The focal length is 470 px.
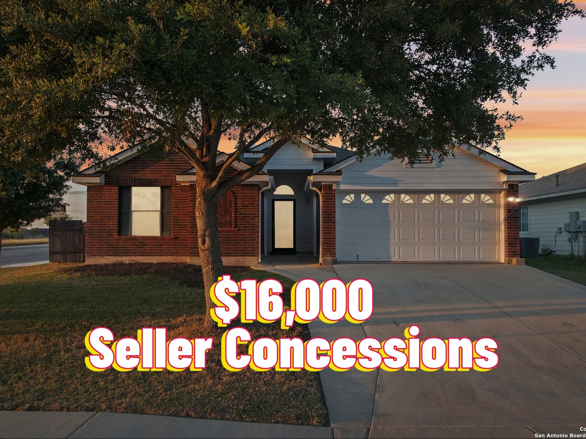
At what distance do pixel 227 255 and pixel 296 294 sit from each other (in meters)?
6.18

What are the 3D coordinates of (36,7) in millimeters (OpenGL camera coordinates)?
(-3144, 2610, -5821)

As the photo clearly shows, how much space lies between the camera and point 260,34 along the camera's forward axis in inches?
223

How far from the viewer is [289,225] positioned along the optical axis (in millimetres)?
19344

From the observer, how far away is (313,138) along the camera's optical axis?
7988 mm

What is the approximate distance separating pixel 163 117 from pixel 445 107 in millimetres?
4718

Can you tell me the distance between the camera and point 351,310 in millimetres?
8702

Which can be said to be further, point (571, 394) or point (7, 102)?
point (7, 102)

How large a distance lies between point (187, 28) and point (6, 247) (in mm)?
37457

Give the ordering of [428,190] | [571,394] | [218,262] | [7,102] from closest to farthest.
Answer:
[571,394], [7,102], [218,262], [428,190]

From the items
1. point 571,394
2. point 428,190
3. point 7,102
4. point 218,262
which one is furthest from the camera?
point 428,190

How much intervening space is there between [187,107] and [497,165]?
11.1 metres

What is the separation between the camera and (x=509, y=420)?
450 cm

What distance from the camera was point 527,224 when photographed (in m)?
22.9

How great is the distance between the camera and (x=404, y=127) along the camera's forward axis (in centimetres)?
797

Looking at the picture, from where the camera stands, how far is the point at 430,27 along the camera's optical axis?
22.9 feet

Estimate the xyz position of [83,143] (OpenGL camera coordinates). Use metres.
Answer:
(-3.86, 1.40, -8.73)

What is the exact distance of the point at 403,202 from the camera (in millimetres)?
14753

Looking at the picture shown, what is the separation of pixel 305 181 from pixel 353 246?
4.51 metres

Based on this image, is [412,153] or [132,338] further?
[412,153]

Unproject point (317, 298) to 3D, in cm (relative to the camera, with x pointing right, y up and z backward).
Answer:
(46, -148, -888)

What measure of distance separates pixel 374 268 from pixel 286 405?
8837 mm

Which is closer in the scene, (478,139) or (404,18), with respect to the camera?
(404,18)
